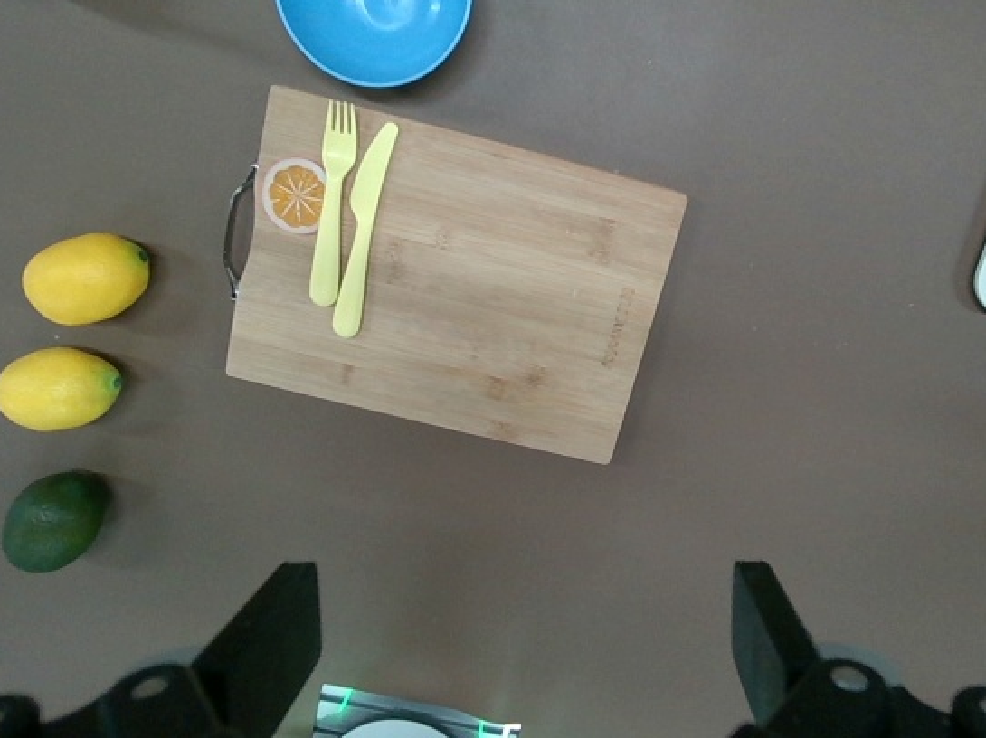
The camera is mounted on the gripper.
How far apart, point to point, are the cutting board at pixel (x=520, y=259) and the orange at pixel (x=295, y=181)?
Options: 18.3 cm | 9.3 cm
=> 18.3 cm
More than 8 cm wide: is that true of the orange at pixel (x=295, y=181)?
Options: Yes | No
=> No
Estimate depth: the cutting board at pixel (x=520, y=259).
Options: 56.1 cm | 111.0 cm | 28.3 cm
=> 56.1 cm
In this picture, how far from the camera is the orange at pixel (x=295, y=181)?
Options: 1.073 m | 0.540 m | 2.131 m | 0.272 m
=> 0.540 m
